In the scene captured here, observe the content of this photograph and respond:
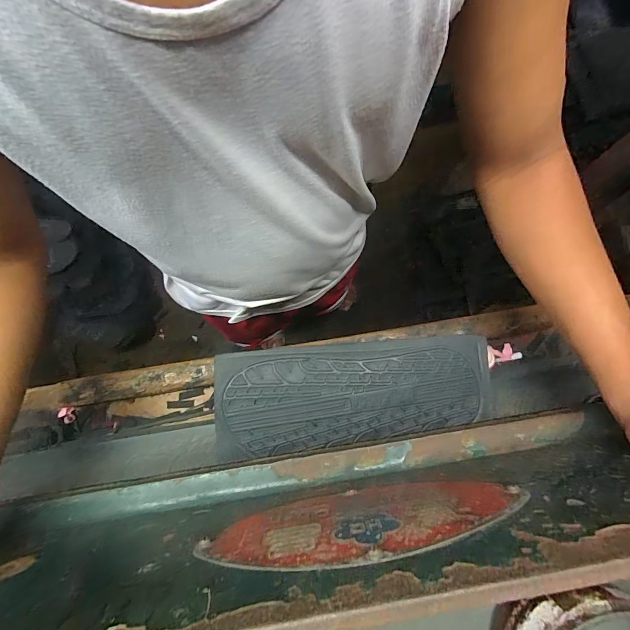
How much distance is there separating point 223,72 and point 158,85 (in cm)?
3.5

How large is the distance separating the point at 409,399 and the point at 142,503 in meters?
0.312

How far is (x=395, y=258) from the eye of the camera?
152.9 centimetres

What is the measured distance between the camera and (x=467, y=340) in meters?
0.428

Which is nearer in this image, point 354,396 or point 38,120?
point 38,120

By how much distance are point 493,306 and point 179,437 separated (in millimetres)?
1292

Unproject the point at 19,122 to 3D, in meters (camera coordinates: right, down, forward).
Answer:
(-0.159, -0.103, 0.186)

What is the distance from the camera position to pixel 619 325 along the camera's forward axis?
1.005 feet

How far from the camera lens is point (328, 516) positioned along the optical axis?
26.8 centimetres

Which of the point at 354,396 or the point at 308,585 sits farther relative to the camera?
the point at 354,396

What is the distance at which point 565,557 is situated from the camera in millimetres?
170

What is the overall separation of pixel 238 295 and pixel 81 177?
0.218 m

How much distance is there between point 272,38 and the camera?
171mm

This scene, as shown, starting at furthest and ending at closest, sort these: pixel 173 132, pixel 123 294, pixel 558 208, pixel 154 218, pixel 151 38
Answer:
pixel 123 294 → pixel 558 208 → pixel 154 218 → pixel 173 132 → pixel 151 38

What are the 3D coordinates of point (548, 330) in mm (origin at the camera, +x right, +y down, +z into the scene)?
(345, 22, 511)

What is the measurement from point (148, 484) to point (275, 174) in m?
0.335

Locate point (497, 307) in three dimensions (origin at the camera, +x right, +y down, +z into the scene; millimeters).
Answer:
(714, -29, 1353)

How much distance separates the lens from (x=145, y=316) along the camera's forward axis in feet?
4.609

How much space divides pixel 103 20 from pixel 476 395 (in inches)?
17.79

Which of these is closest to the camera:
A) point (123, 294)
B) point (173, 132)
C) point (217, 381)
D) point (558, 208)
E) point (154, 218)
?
point (173, 132)

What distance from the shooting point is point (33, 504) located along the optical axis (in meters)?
0.357

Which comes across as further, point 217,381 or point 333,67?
point 217,381

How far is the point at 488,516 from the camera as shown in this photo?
0.223 meters
